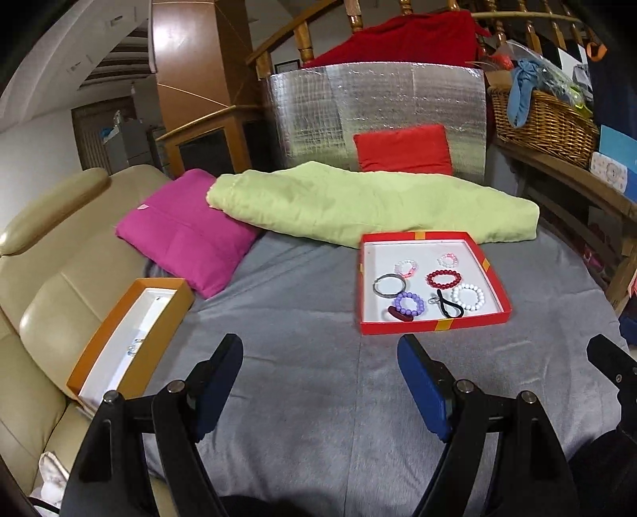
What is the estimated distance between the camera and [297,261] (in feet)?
1.846

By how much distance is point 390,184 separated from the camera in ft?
2.266

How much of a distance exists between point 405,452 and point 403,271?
13.52 inches

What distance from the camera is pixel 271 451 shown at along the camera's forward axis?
0.816 ft

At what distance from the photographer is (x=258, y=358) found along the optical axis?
14.46 inches

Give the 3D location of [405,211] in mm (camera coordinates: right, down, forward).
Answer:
(209, -147, 546)

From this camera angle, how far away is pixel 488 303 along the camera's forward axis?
361 millimetres

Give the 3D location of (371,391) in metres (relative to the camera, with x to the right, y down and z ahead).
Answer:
(0.071, 0.158, 0.295)

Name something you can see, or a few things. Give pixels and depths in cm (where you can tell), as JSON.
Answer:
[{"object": "magenta cushion", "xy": [186, 235], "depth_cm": 53.4}, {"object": "white bead bracelet", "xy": [469, 296]}, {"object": "red box lid", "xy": [433, 326], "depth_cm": 34.6}, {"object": "orange box", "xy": [155, 313]}, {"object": "beige sofa", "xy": [47, 278]}, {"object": "wicker basket", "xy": [546, 123]}]

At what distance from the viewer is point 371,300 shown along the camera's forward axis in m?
0.433

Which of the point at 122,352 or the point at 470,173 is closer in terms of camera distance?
the point at 122,352

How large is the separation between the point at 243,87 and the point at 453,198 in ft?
3.200

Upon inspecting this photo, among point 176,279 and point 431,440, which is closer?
point 431,440

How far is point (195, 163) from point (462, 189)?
1070 millimetres

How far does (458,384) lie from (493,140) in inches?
48.55

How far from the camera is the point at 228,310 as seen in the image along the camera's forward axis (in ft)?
1.544

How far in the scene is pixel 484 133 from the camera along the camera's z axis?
0.758 m

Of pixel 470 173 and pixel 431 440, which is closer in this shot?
pixel 431 440
